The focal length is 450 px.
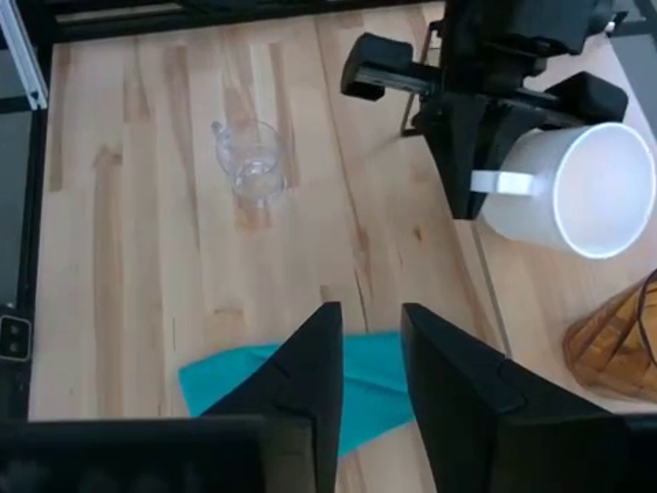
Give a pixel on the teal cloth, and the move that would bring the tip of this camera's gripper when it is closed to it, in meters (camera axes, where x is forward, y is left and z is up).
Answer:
(222, 375), offset (0.357, 0.123, -0.116)

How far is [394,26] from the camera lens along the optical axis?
64.9 centimetres

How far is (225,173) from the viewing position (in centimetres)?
56.6

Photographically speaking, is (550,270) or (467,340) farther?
(550,270)

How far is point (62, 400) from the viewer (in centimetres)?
47.0

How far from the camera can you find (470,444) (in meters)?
0.070

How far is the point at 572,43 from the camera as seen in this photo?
0.787 feet

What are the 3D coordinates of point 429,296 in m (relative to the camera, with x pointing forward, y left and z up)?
(0.509, -0.116, -0.057)

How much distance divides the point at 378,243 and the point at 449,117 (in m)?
0.264

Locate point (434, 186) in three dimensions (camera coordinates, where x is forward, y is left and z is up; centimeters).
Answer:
(55.9, -13.4, 7.5)

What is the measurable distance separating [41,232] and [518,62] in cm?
54.0

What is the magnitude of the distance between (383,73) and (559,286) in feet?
0.736

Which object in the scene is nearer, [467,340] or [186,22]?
[467,340]

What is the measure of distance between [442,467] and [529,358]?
0.972 ft

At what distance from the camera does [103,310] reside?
1.653 feet

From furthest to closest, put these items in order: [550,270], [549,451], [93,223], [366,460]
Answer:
[93,223] > [366,460] > [550,270] > [549,451]

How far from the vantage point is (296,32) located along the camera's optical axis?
64.6 centimetres

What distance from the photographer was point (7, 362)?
445 mm
